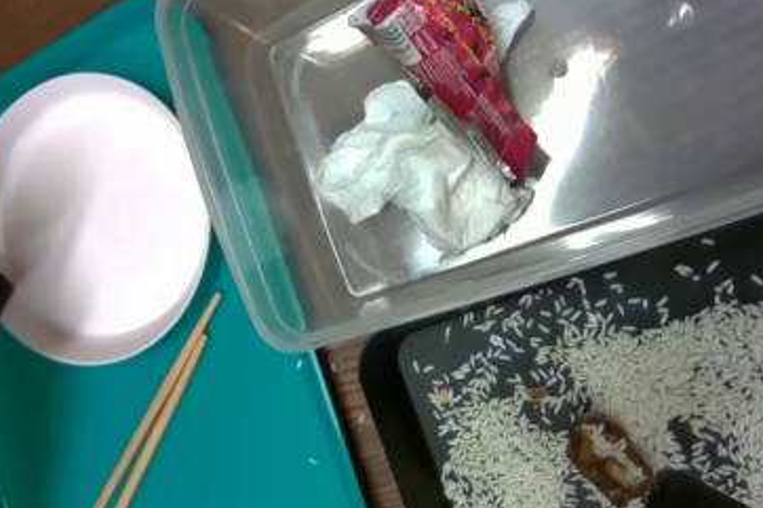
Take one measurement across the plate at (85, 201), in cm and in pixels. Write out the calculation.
True size ≈ 19.5 cm
Edges: (39, 85), (127, 356)
Size in pixels = √((127 − 39)² + (356 − 85)²) = 285 px
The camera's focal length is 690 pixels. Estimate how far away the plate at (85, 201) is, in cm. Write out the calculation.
Depth = focal length × true size ÷ size in pixels = 690 × 19.5 ÷ 285 = 47.2 cm
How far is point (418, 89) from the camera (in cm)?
35.0
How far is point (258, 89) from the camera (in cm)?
40.1
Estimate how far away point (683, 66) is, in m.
0.325
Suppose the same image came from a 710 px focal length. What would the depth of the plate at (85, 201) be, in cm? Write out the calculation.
Depth = focal length × true size ÷ size in pixels = 710 × 19.5 ÷ 285 = 48.6 cm
